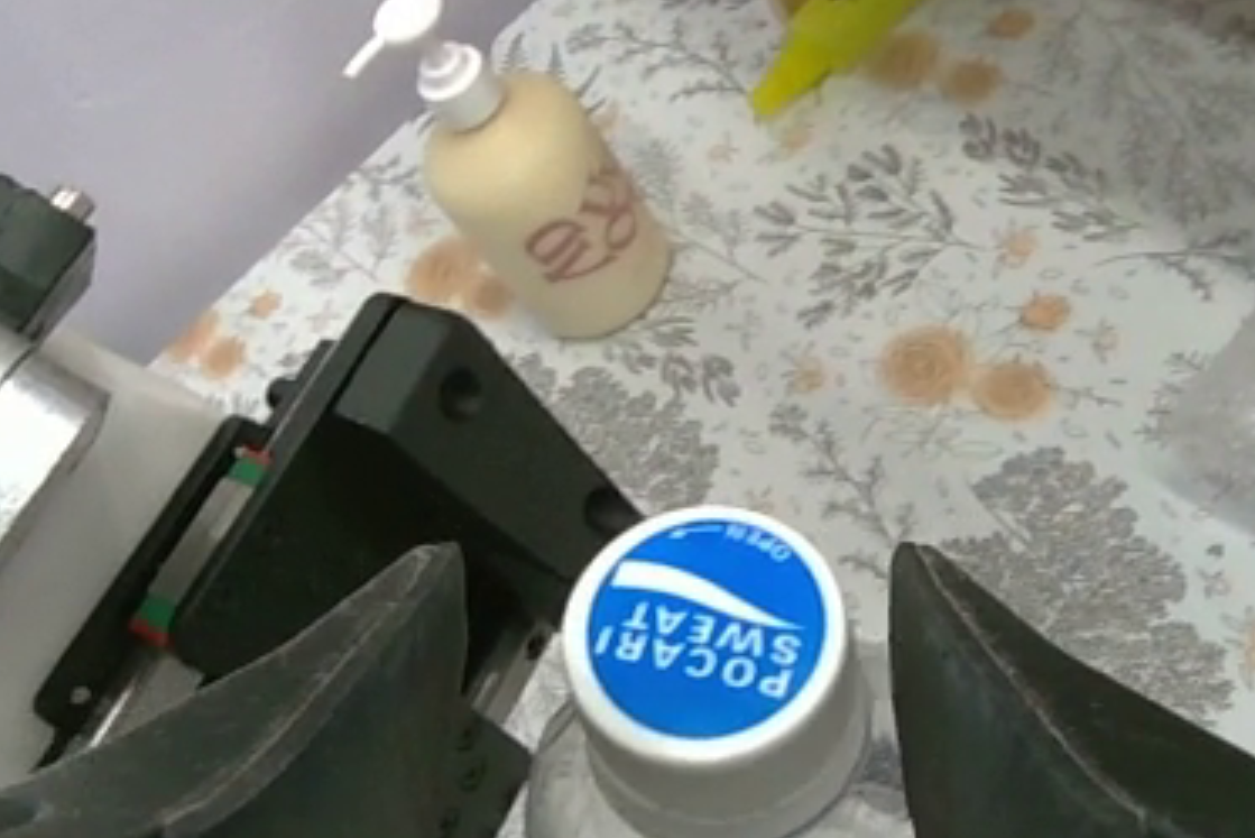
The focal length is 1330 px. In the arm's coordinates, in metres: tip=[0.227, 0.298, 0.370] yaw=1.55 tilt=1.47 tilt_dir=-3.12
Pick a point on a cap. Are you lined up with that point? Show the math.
Cap: at (704, 641)
Spot straight below the gripper: (675, 575)
Gap right in the image ≈ 0.007 m
Gap up in the image ≈ -0.014 m
Image right, in the arm's axes = (cos(yaw), sin(yaw)) = (cos(1.55), sin(1.55)) = (0.021, 1.000)
Image up, in the arm's axes = (-sin(yaw), cos(yaw)) = (-1.000, 0.021)
Move = gap right × image right + gap up × image up = 0.007 × (0.021, 1.000) + (-0.014) × (-1.000, 0.021) = (0.014, 0.007) m
New position = tip + move = (0.227, 0.298) + (0.014, 0.007) = (0.241, 0.305) m
Length of the move = √(0.014² + 0.007²) = 0.016 m
Lined up (within 0.02 m)? 0.016 < 0.02, so yes
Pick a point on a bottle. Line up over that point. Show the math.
Bottle: at (526, 173)
Spot straight below the gripper: (675, 575)
Gap right in the image ≈ -0.165 m
Gap up in the image ≈ 0.326 m
Image right, in the arm's axes = (cos(yaw), sin(yaw)) = (cos(1.55), sin(1.55)) = (0.021, 1.000)
Image up, in the arm's axes = (-sin(yaw), cos(yaw)) = (-1.000, 0.021)
Move = gap right × image right + gap up × image up = -0.165 × (0.021, 1.000) + 0.326 × (-1.000, 0.021) = (-0.329, -0.158) m
New position = tip + move = (0.227, 0.298) + (-0.329, -0.158) = (-0.102, 0.140) m
Length of the move = √((-0.329)² + (-0.158)²) = 0.365 m
Lined up already (within 0.02 m)? 0.365 ≥ 0.02, so no
